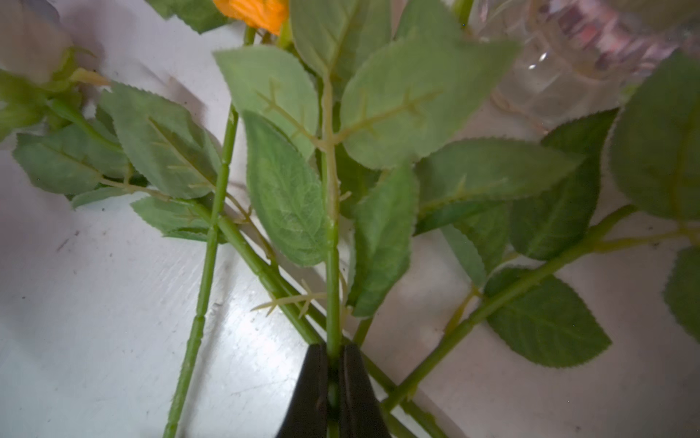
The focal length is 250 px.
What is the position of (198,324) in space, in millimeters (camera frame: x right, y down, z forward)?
(-70, 50, 123)

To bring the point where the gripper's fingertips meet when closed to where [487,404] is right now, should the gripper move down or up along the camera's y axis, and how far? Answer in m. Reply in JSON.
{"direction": "down", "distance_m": 0.026}

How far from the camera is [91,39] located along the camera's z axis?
0.147m

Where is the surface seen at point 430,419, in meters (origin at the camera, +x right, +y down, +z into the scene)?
(0.041, 0.084, 0.109)

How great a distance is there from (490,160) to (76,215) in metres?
0.215

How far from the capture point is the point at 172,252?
0.133 m

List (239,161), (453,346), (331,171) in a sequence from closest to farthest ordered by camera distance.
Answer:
1. (331,171)
2. (453,346)
3. (239,161)

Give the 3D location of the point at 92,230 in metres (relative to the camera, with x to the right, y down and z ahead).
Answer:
(-0.141, 0.006, 0.141)

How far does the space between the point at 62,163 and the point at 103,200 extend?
2.5 centimetres

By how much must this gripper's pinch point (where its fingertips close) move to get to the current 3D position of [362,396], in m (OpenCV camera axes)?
(0.005, -0.010, -0.035)

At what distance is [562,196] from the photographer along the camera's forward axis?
9.5 centimetres

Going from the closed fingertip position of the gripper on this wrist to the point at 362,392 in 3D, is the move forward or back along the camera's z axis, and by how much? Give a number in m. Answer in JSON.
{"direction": "back", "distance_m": 0.034}

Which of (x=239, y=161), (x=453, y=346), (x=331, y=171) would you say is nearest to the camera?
(x=331, y=171)

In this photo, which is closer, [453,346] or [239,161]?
[453,346]

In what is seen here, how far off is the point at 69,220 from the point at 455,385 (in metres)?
0.224

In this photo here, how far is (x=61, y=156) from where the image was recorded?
131mm

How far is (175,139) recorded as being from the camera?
12.2cm

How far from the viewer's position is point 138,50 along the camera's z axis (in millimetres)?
143

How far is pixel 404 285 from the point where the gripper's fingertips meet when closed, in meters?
0.042

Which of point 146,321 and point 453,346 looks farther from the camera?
point 146,321

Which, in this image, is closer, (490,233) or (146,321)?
(490,233)

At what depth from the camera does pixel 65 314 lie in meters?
0.140

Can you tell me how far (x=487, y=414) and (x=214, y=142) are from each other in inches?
7.08

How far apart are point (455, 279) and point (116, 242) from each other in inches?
7.12

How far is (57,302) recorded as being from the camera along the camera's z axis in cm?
14.1

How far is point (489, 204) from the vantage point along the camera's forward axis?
0.092 metres

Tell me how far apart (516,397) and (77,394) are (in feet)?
0.739
